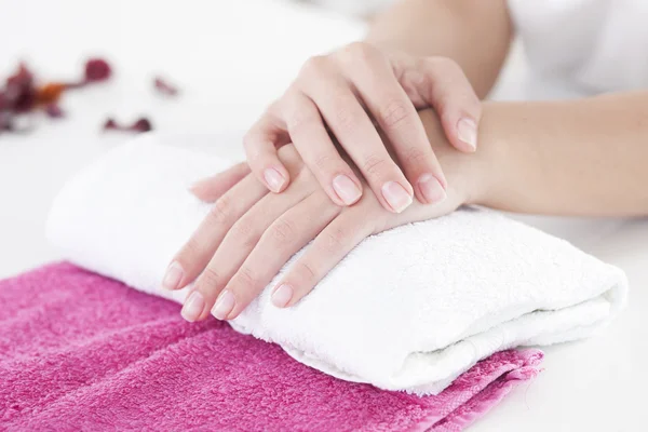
sensor-to-white folded towel seen at [367, 295] distance - 62 centimeters
object length the white folded towel seen at [367, 295] - 31 centimeters
